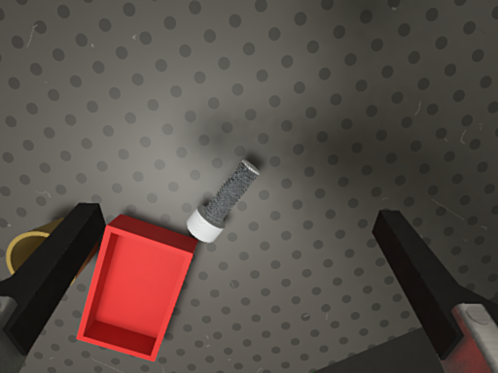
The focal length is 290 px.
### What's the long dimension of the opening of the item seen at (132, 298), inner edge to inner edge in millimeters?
93

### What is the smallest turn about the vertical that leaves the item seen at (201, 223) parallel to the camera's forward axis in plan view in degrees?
38

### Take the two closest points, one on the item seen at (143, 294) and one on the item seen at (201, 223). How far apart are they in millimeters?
12

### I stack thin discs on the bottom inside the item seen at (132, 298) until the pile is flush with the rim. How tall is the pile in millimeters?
18

